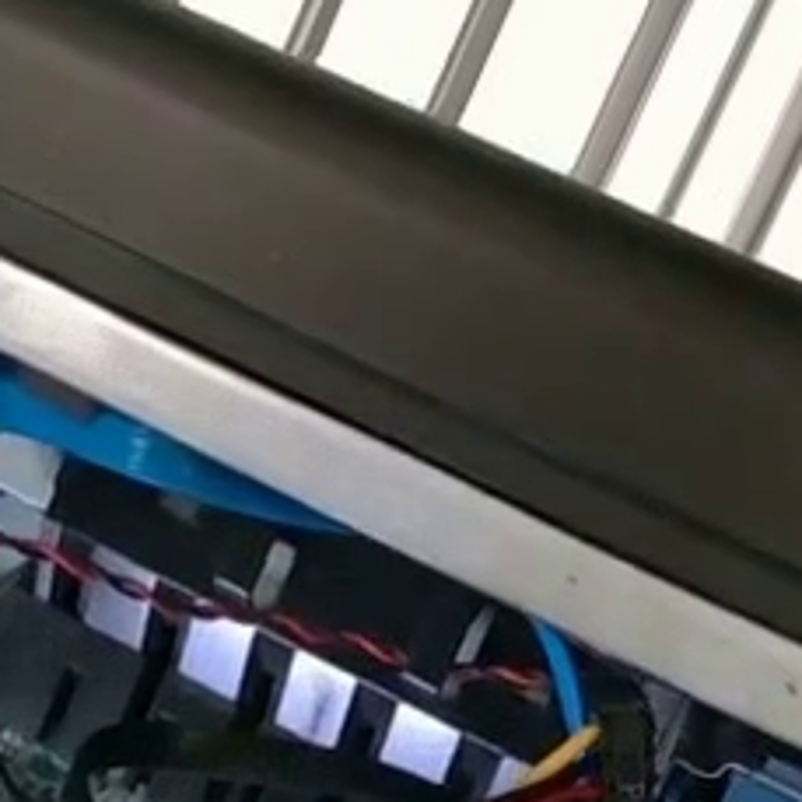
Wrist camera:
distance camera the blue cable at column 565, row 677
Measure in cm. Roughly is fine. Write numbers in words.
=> twenty-two centimetres
